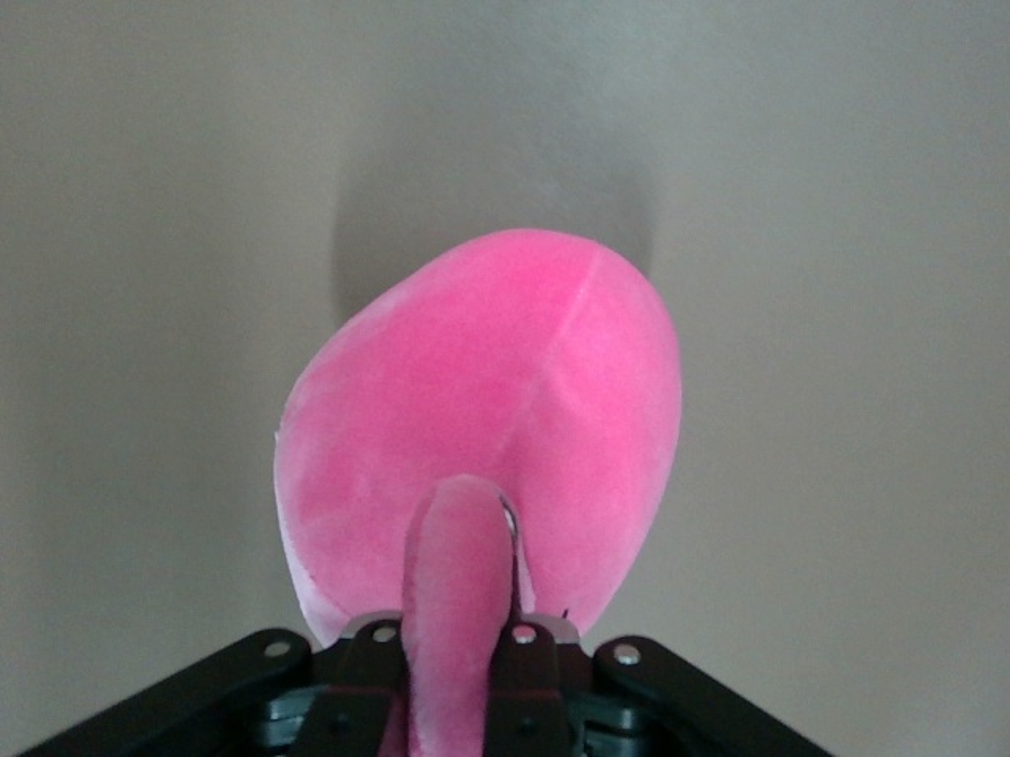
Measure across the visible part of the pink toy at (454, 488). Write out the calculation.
Physical size ≈ 15.0 cm
Edge pixels: (321, 641), (640, 276)
Size in pixels = √((640 - 321)² + (641 - 276)²) = 485 px
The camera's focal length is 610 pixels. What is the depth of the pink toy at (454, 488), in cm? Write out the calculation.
Distance = focal length · physical size / size in pixels = 610 · 15.0 / 485 = 18.9 cm
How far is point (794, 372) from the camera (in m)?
0.295
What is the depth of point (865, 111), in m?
0.257
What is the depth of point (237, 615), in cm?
34.8
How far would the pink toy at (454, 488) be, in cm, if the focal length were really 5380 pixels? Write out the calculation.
Distance = focal length · physical size / size in pixels = 5380 · 15.0 / 485 = 166.4 cm
